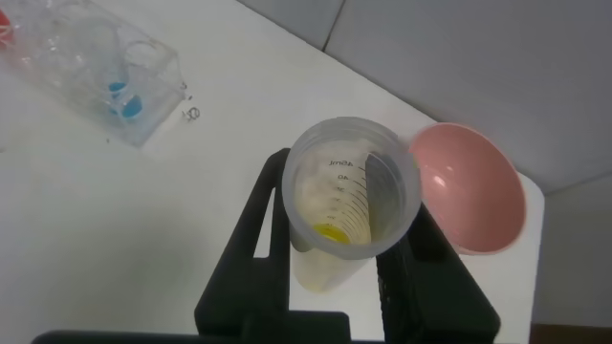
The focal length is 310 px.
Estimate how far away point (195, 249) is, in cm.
30.2
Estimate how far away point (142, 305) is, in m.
0.273
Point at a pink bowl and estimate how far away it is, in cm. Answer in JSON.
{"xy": [472, 189], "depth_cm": 37.9}
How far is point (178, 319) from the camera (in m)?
0.276
